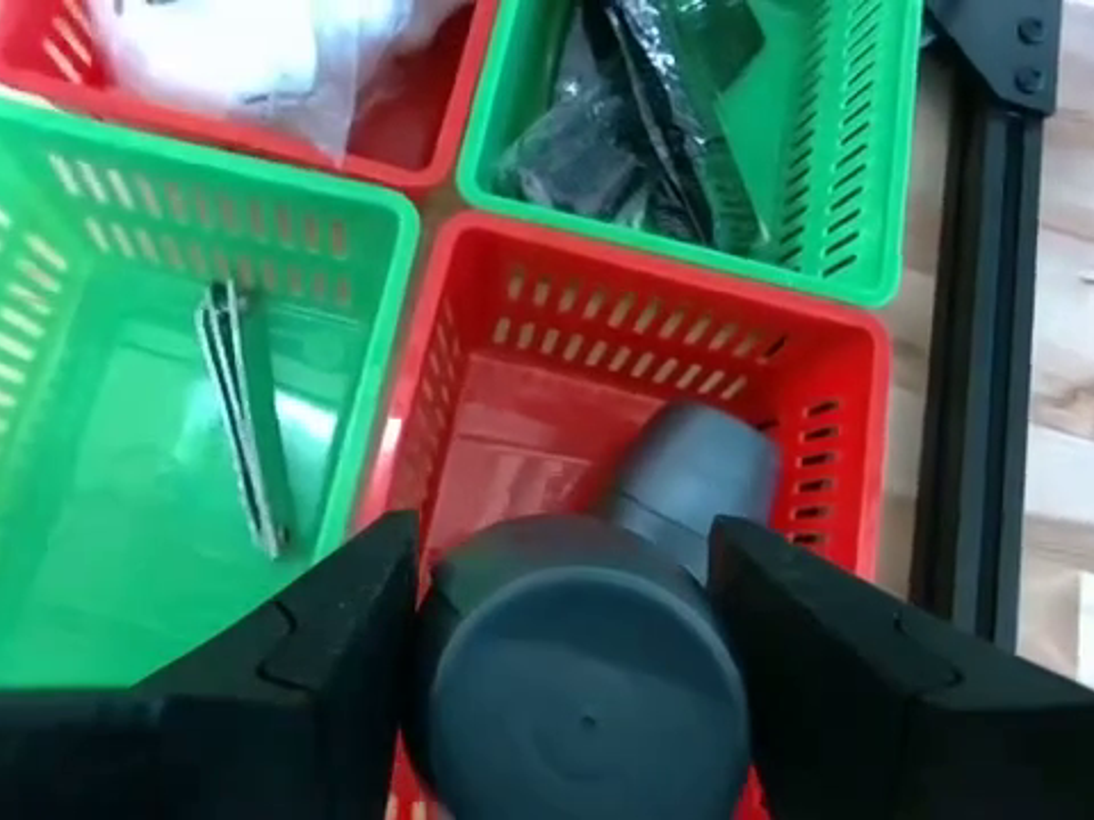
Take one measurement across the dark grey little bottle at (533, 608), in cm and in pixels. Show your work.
True size ≈ 3.2 cm
Edges: (428, 599), (720, 626)
Size in pixels = √((720 - 428)² + (626 - 599)²) = 293 px
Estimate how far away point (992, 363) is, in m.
0.230
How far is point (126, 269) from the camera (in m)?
0.220
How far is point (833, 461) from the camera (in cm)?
18.4
